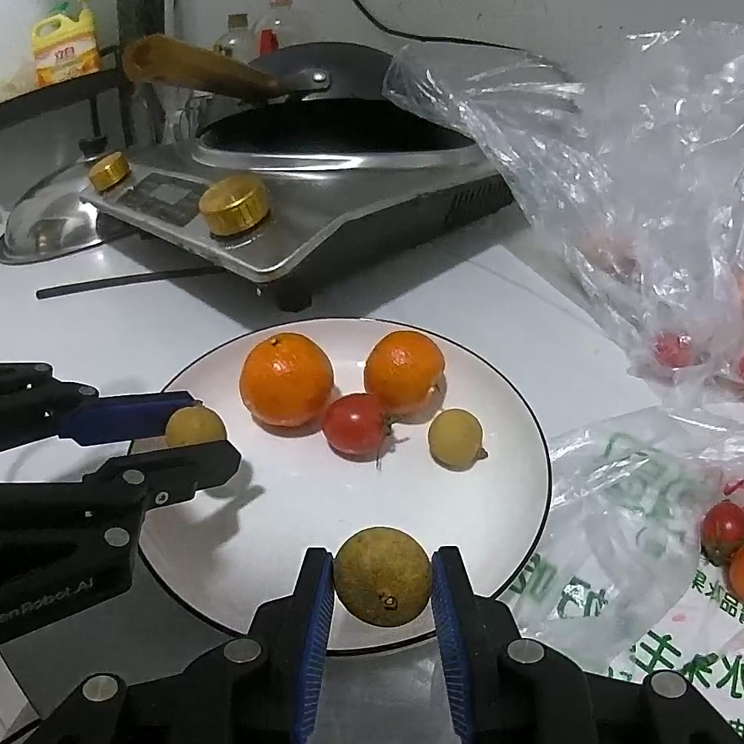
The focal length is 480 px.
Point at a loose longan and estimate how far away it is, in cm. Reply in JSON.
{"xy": [454, 437], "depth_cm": 20.4}
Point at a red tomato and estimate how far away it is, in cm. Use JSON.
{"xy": [355, 425], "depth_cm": 20.2}
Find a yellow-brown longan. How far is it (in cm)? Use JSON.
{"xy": [195, 427], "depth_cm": 17.1}
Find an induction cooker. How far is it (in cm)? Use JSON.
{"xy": [311, 232], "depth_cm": 23.6}
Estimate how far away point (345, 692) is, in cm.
14.9
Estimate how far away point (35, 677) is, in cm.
13.6
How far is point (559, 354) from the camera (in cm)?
29.4
